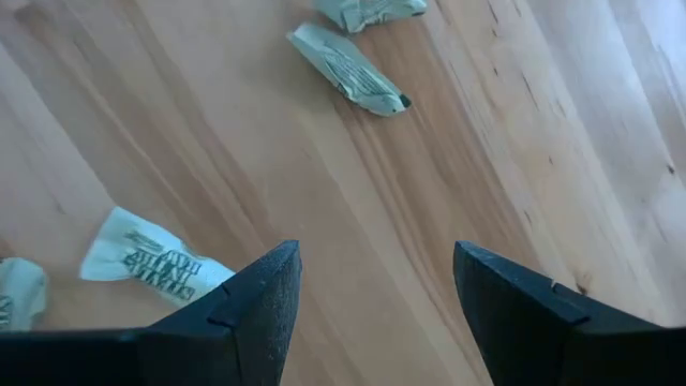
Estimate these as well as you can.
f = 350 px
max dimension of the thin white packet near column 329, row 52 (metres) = 0.06
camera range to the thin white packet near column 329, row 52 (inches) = 6
